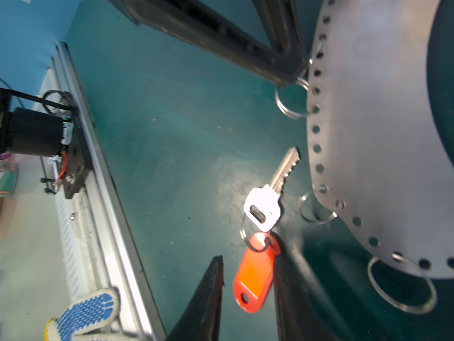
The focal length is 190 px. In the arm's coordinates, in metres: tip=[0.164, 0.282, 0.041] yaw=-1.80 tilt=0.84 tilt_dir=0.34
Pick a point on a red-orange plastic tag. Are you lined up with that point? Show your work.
Red-orange plastic tag: at (255, 274)
Where the gripper would land if it went straight down: (264, 252)
Error right in the image ~ -0.006 m
Error up in the image ~ -0.013 m
Image right, in the arm's axes = (cos(yaw), sin(yaw)) = (cos(-1.80), sin(-1.80)) = (-0.227, -0.974)
Image up, in the arm's axes = (-sin(yaw), cos(yaw)) = (0.974, -0.227)
Move = error right * image right + error up * image up = -0.006 * (-0.227, -0.974) + (-0.013) * (0.974, -0.227) = (-0.011, 0.009) m
New position = tip + move = (0.164, 0.282) + (-0.011, 0.009) = (0.153, 0.291) m
Length of the move = sqrt((-0.011)**2 + 0.009**2) = 0.014 m
Lined up (within 0.02 m)? 0.014 < 0.02, so yes
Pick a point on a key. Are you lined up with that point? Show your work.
Key: at (269, 193)
Where the gripper would land if it went straight down: (264, 252)
Error right in the image ~ 0.003 m
Error up in the image ~ 0.031 m
Image right, in the arm's axes = (cos(yaw), sin(yaw)) = (cos(-1.80), sin(-1.80)) = (-0.227, -0.974)
Image up, in the arm's axes = (-sin(yaw), cos(yaw)) = (0.974, -0.227)
Move = error right * image right + error up * image up = 0.003 * (-0.227, -0.974) + 0.031 * (0.974, -0.227) = (0.030, -0.010) m
New position = tip + move = (0.164, 0.282) + (0.030, -0.010) = (0.194, 0.272) m
Length of the move = sqrt(0.030**2 + (-0.010)**2) = 0.032 m
Lined up (within 0.02 m)? 0.032 >= 0.02, so no
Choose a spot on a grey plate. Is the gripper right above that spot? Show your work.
Grey plate: at (386, 131)
Where the gripper would land if it went straight down: (264, 252)
Error right in the image ~ 0.067 m
Error up in the image ~ 0.060 m
Image right, in the arm's axes = (cos(yaw), sin(yaw)) = (cos(-1.80), sin(-1.80)) = (-0.227, -0.974)
Image up, in the arm's axes = (-sin(yaw), cos(yaw)) = (0.974, -0.227)
Move = error right * image right + error up * image up = 0.067 * (-0.227, -0.974) + 0.060 * (0.974, -0.227) = (0.043, -0.079) m
New position = tip + move = (0.164, 0.282) + (0.043, -0.079) = (0.207, 0.203) m
Length of the move = sqrt(0.043**2 + (-0.079)**2) = 0.090 m
Lined up (within 0.02 m)? 0.090 >= 0.02, so no
